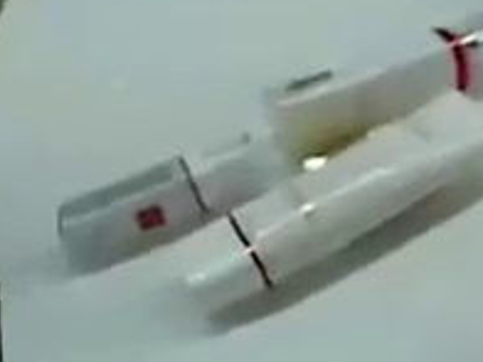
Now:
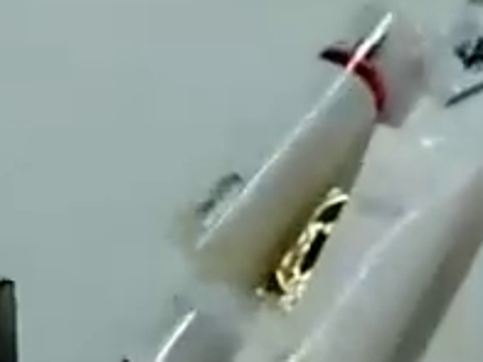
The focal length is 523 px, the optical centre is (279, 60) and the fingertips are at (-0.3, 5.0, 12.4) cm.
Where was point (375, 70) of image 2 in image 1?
[468, 56]
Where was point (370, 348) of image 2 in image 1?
[362, 210]
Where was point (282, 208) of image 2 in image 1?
[354, 112]
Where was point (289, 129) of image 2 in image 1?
[384, 62]
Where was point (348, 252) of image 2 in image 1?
[385, 149]
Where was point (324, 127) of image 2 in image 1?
[410, 72]
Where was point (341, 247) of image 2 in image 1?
[381, 144]
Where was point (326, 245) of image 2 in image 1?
[371, 138]
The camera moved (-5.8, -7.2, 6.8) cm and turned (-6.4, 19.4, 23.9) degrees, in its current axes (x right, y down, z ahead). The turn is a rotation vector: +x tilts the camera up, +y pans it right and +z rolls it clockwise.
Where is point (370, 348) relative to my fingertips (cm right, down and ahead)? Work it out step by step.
Match in image 1: (362, 210)
Lens distortion: too large to triangulate
Depth ≈ 17.7 cm
Right of the camera ≈ 3.5 cm
Down from the camera ≈ 11.1 cm
Offset = (right, down, depth) - fingertips = (3.5, 11.1, 17.7) - (-0.3, 5.0, 12.4) = (3.8, 6.1, 5.3) cm
Between the fingers? no
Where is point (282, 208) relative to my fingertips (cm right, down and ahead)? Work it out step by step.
Match in image 1: (354, 112)
Lens distortion: small
Corrected for the turn = (354, 112) rotated by (6.4, -19.4, -23.9) degrees = (183, 57)
Parallax in y = 57 - 208 = -151 px
Pixels from centre = 57 - 60 = -3 px
Depth = (focal length * move down - pixels from centre * move ahead) / parallax = (523 * (-7.2) - (-3) * 6.8) / (-151) = (-3765.6 - (-20.4)) / (-151) = -3745.2 / (-151) = 24.8 cm
Right of the camera ≈ 0.1 cm
Down from the camera ≈ 7.2 cm
Offset = (right, down, depth) - fingertips = (0.1, 7.2, 24.8) - (-0.3, 5.0, 12.4) = (0.4, 2.2, 12.4) cm
Between the fingers? no
